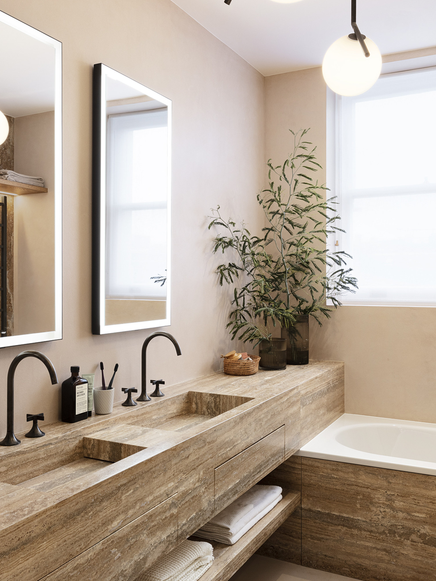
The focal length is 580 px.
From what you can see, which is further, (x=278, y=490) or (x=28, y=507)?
(x=278, y=490)

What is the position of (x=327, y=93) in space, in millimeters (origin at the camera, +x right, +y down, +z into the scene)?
(706, -1279, 3686)

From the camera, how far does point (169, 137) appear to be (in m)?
2.71

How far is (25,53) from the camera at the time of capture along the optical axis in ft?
6.15

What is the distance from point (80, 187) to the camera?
2.17 m

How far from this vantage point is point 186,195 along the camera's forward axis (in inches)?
114

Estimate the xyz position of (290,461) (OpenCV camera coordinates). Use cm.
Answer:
(35, 83, 288)

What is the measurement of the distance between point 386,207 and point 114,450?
8.32 ft

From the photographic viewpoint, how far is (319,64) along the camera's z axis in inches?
142

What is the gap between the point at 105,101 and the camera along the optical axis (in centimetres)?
224

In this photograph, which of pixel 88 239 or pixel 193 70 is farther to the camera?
pixel 193 70

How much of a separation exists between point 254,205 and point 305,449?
5.11ft

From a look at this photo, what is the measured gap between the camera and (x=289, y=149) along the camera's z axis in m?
3.77

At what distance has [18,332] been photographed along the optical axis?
73.9 inches

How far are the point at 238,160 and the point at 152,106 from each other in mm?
991

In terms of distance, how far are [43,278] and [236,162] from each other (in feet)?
5.82

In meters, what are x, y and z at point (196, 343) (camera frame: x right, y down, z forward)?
(-0.11, 0.27, 3.00)

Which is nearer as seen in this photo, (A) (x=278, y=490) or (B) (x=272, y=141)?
(A) (x=278, y=490)

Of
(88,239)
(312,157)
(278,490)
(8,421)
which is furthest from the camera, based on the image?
(312,157)

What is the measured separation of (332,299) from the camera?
11.8 feet

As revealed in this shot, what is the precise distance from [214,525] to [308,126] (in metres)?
2.50

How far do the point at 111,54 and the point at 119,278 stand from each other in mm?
920

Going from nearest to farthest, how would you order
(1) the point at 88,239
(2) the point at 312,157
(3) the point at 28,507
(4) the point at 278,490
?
(3) the point at 28,507, (1) the point at 88,239, (4) the point at 278,490, (2) the point at 312,157
